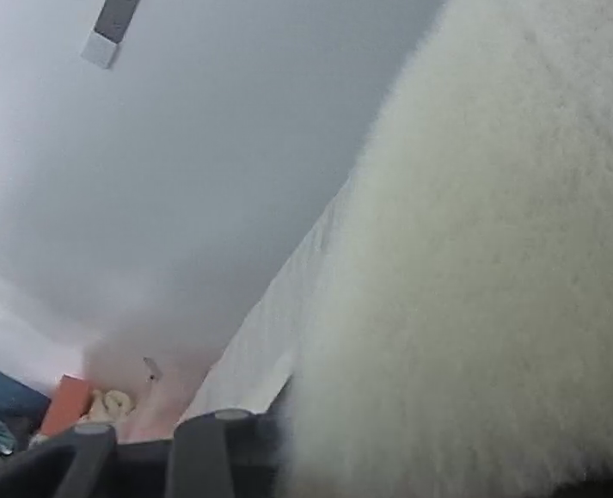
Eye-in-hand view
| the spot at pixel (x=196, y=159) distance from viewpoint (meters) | 1.62 |
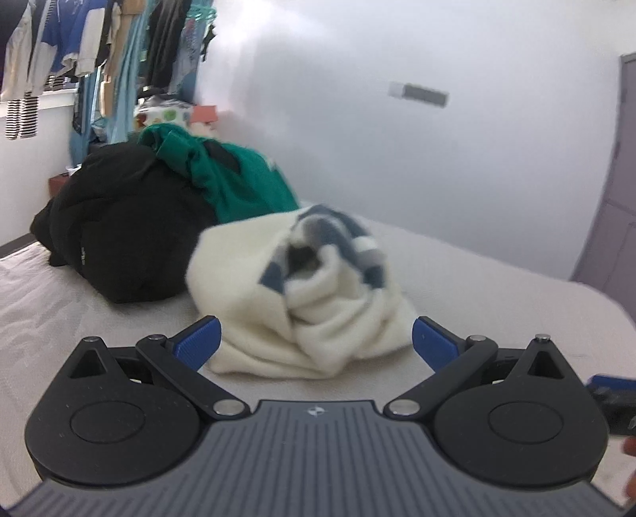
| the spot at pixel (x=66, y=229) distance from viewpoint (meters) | 0.35 |
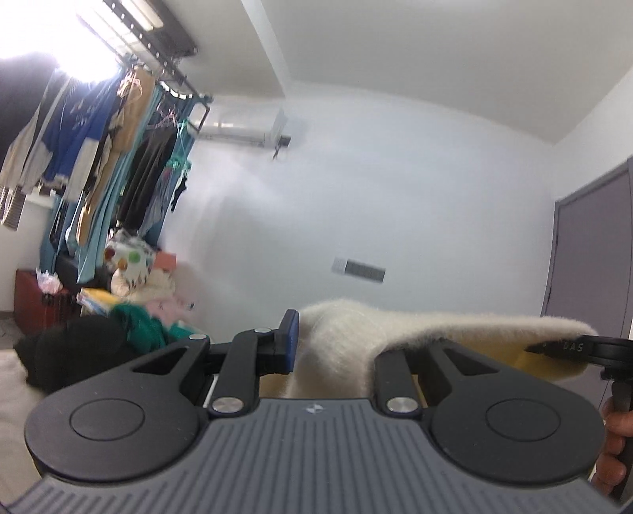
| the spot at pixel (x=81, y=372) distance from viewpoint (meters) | 0.44 |
